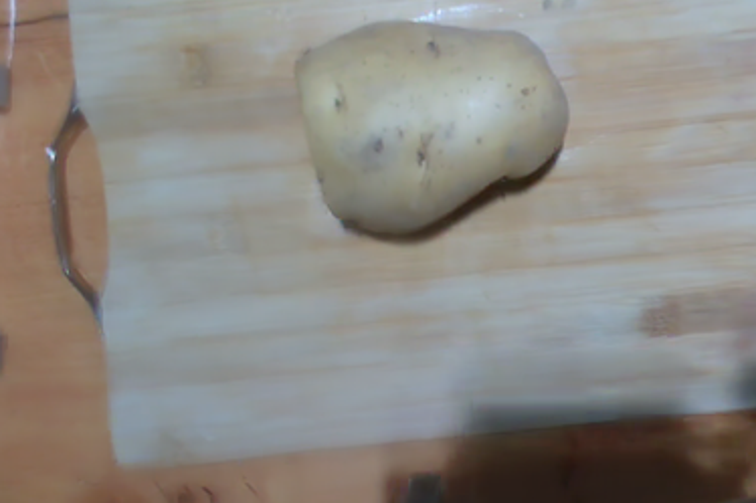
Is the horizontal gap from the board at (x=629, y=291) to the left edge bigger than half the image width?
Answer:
Yes
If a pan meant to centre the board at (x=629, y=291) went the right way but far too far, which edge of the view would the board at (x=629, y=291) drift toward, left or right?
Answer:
Left
